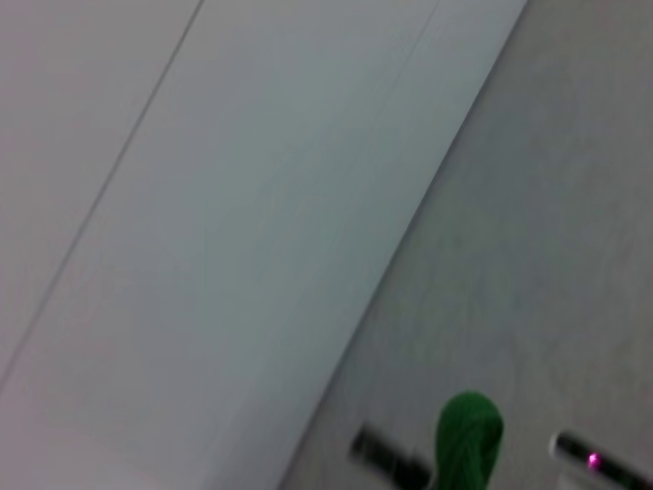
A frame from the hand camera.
Comparing the surface at 535,377 with the surface at 118,304, the nearer to the camera is the surface at 118,304.
The distance from the surface at 359,359 to the surface at 535,377 is nineteen centimetres.
In camera coordinates, the surface at 359,359 has a depth of seventy-three centimetres.
